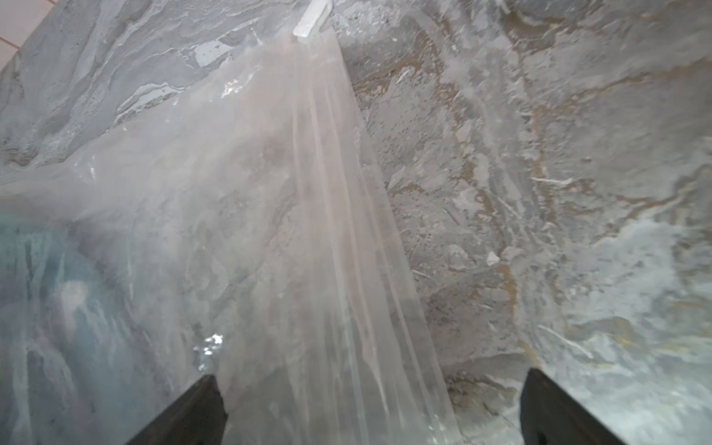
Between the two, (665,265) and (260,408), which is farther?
(260,408)

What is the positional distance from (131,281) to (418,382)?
0.198 metres

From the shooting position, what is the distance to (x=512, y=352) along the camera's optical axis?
5.32 inches

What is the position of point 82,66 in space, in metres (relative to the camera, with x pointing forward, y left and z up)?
(0.284, 0.245, 0.133)

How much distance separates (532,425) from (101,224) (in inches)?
11.17

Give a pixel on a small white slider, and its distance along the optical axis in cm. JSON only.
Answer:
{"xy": [313, 23], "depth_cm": 19.4}

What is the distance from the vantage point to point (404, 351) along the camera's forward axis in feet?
0.500

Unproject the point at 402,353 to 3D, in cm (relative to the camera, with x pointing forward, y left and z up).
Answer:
(15.3, -2.4, -6.1)

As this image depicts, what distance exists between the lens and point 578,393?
0.407ft

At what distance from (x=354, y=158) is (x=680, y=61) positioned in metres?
0.155

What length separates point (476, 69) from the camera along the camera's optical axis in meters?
0.156

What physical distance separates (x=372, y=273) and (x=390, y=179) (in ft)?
0.159

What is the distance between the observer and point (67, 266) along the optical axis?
9.28 inches

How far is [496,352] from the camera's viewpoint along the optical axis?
13.7 cm

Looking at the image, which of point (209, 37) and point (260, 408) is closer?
point (260, 408)

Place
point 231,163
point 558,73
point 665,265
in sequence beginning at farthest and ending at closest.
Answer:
1. point 231,163
2. point 558,73
3. point 665,265

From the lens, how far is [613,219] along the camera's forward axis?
0.414ft

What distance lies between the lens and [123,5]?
0.903 feet
